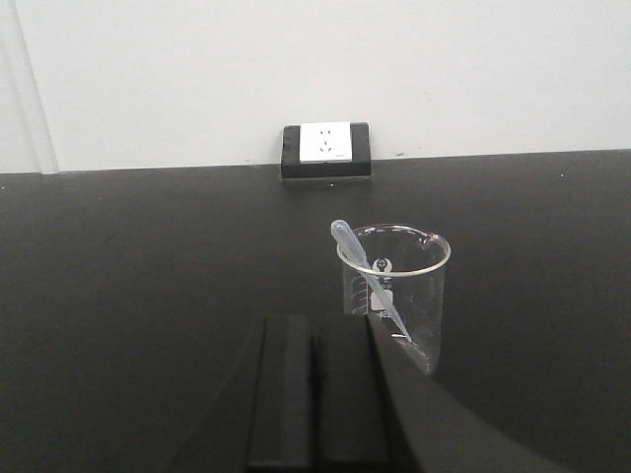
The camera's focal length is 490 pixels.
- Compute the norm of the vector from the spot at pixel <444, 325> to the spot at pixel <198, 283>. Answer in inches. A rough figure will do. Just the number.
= 10
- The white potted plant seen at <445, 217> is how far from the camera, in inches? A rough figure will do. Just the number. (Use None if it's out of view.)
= None
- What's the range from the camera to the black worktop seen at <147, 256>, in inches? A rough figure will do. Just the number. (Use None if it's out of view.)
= 22
